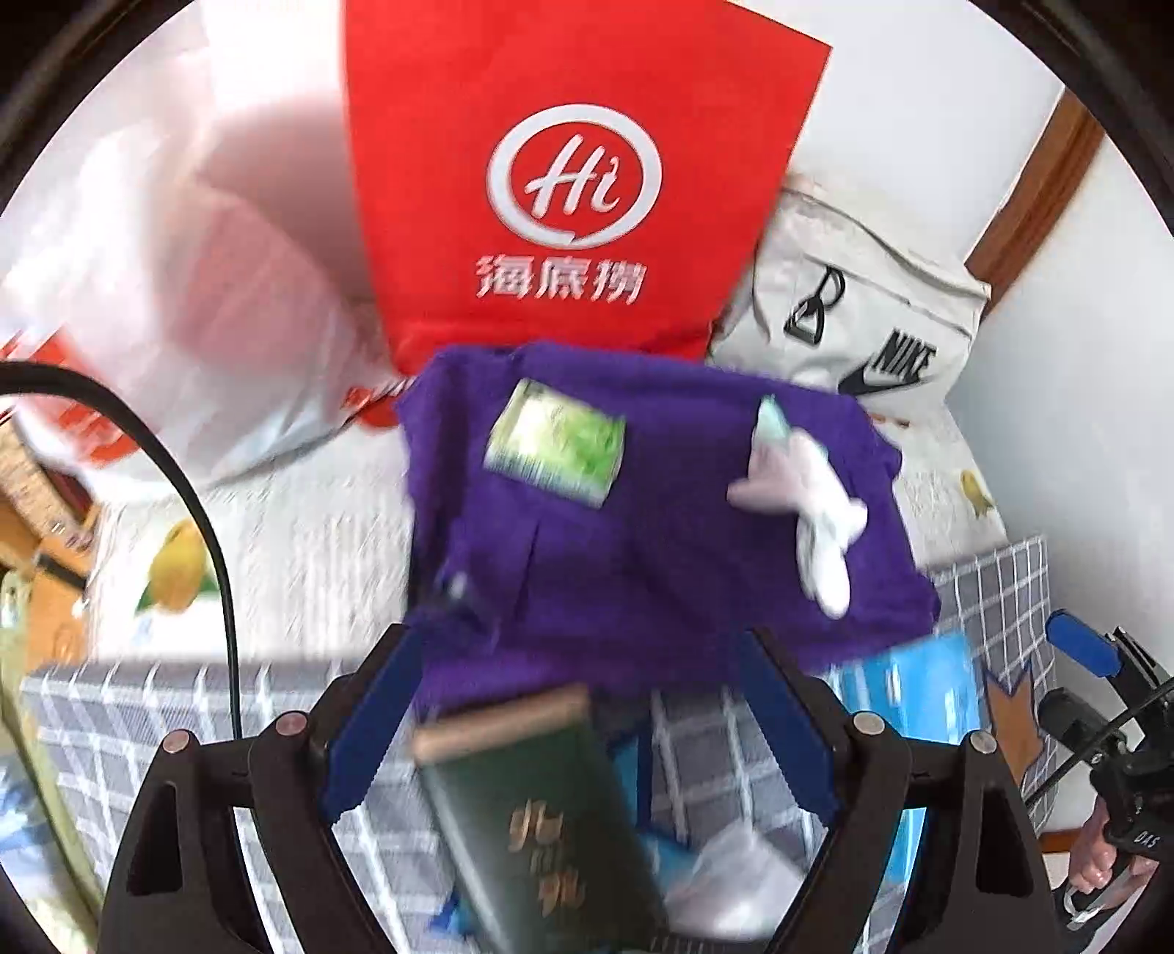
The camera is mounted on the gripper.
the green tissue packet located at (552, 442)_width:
7.6 cm.
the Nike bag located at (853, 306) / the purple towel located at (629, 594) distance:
27.3 cm.
